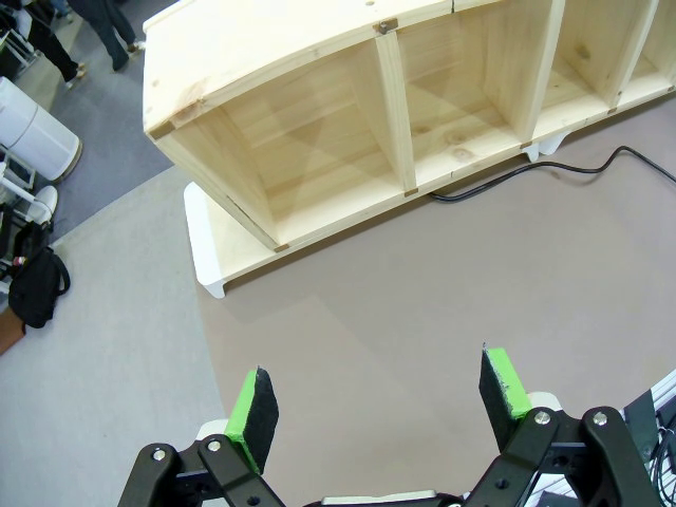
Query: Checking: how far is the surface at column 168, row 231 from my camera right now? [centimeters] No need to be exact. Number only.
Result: 173
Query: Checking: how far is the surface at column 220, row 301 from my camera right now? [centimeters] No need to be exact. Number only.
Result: 59
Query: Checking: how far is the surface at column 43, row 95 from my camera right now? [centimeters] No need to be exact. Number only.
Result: 283
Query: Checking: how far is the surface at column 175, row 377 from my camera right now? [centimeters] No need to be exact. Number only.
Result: 148
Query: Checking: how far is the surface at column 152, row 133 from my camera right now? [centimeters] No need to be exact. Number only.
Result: 27
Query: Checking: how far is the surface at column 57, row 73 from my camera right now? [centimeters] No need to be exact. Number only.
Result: 292
